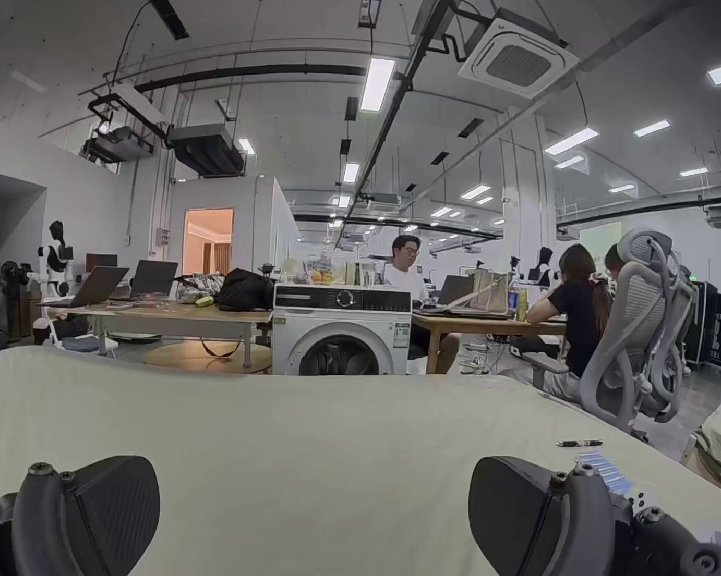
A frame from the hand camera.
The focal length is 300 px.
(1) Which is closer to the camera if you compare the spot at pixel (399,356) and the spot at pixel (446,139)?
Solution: spot at pixel (399,356)
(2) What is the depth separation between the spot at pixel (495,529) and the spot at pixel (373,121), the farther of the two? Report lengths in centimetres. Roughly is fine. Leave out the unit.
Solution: 699
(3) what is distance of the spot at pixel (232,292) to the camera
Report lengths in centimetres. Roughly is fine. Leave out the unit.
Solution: 108
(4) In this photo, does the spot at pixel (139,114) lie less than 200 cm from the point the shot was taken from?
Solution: nope
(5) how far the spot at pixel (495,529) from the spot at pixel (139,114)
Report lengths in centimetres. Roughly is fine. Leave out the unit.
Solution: 561
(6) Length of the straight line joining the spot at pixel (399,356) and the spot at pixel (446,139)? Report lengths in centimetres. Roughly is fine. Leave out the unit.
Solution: 820
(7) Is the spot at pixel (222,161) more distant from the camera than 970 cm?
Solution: nope
